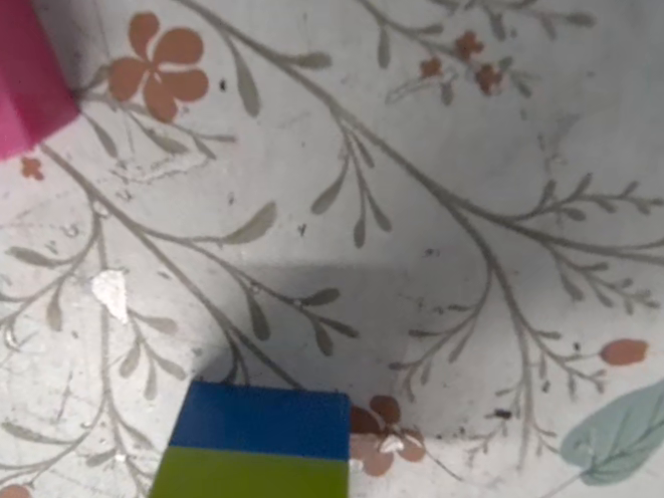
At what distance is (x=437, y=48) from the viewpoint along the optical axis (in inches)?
4.25

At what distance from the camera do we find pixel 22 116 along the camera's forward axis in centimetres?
9.6

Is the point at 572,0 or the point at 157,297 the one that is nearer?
the point at 572,0

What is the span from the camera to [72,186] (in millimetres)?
118

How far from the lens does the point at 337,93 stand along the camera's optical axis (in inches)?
4.37

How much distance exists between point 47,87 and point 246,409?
6.1 centimetres

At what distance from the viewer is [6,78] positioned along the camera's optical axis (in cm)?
9.5

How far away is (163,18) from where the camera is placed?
0.108 m

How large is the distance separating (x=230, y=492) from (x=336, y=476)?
0.018m

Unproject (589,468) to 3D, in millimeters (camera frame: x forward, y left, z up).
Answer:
(135, -53, -42)

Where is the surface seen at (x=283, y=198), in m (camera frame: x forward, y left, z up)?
(0.117, 0.008, 0.008)

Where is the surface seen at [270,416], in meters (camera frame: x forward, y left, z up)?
(0.123, 0.011, -0.029)

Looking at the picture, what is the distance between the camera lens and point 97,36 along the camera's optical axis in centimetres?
10.9

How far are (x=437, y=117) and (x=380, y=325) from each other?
3.7cm

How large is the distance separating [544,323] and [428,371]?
23 millimetres

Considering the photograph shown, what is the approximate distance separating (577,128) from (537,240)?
0.74 inches

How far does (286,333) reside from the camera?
0.126 meters

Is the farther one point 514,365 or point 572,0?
point 514,365

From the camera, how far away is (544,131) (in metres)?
0.112

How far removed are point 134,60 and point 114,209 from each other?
0.024m
